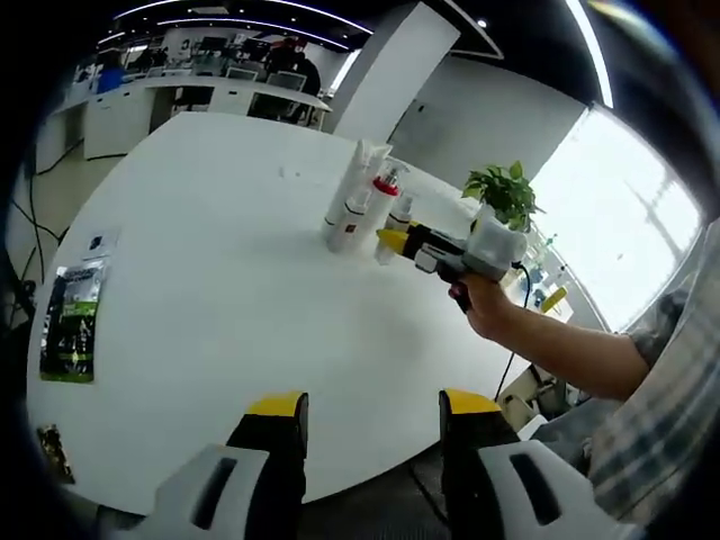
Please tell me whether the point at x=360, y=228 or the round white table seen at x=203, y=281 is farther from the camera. point at x=360, y=228
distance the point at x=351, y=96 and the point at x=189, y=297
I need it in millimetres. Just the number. 2742
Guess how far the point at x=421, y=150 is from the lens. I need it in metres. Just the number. 2.883
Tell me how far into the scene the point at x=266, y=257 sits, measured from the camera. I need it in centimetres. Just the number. 30.8
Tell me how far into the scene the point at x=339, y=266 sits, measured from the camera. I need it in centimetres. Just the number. 36.9
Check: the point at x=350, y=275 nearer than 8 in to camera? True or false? false
